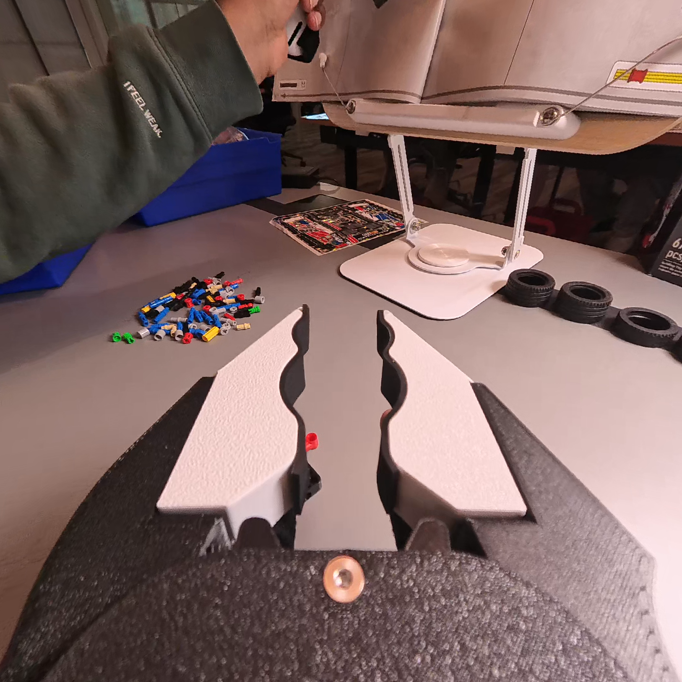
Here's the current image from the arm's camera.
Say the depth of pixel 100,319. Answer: Around 35.2 cm.
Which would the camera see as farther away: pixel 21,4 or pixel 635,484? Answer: Pixel 21,4 is more distant.
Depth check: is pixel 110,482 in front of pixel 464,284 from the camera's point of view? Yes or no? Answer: yes
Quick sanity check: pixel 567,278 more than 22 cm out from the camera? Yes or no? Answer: yes
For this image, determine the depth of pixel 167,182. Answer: Looks like 29.6 cm.
